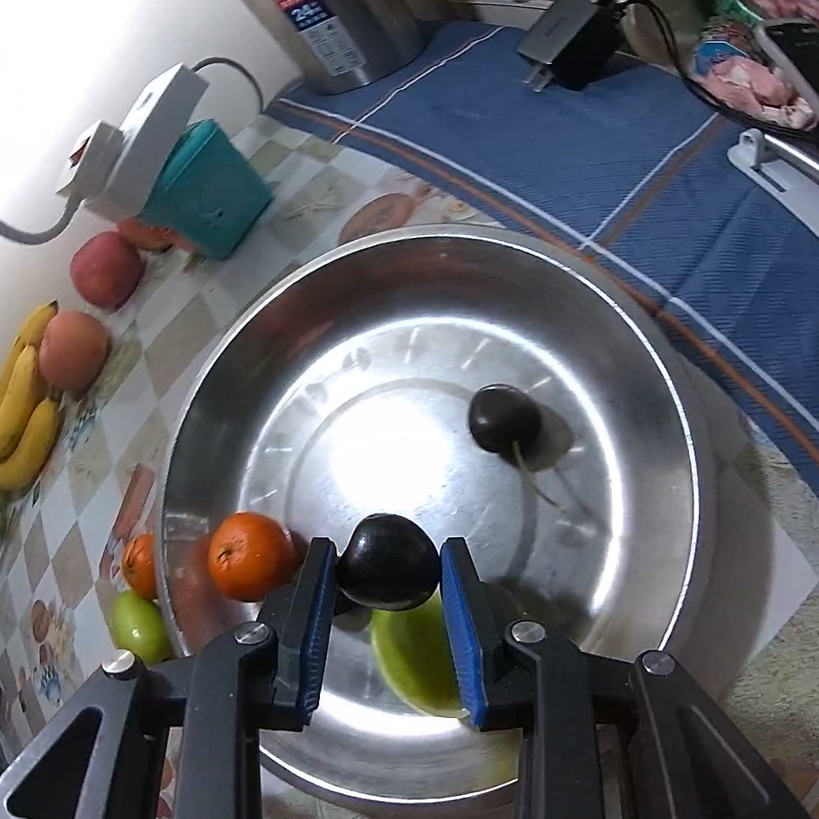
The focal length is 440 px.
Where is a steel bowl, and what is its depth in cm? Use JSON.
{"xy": [323, 415], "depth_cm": 20.7}
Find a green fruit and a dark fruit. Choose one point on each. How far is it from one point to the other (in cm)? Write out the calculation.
Green fruit: pixel (135, 619), depth ≈ 19.0 cm
Dark fruit: pixel (391, 564), depth ≈ 11.0 cm
Difference in the image plane ≈ 14.6 cm
Depth difference = 19.0 − 11.0 = 8.0 cm
Distance = √(difference in the image plane² + depth difference²) = √(14.6² + 8.0²) = 16.6 cm
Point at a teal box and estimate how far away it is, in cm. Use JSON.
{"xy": [207, 195], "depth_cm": 24.5}
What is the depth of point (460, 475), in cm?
17.0
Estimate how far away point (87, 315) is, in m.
0.313
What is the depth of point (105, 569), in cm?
25.7
